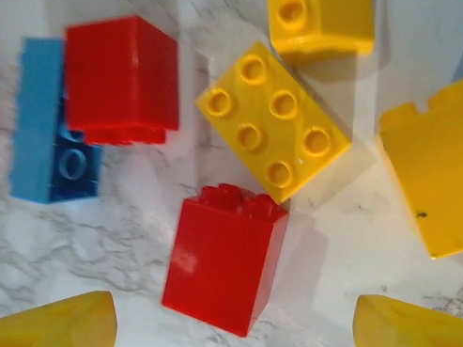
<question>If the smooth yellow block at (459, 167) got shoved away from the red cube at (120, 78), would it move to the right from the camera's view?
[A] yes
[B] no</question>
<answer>A</answer>
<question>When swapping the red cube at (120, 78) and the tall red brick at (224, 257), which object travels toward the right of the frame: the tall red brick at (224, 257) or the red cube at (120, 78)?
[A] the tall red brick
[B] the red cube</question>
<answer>B</answer>
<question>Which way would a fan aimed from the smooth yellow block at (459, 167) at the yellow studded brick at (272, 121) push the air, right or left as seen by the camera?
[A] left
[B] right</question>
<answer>A</answer>
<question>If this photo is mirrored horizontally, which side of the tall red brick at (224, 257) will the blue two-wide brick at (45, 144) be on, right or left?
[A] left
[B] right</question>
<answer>B</answer>
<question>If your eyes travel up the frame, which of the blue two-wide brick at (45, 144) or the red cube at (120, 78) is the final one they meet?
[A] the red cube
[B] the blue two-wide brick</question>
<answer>A</answer>
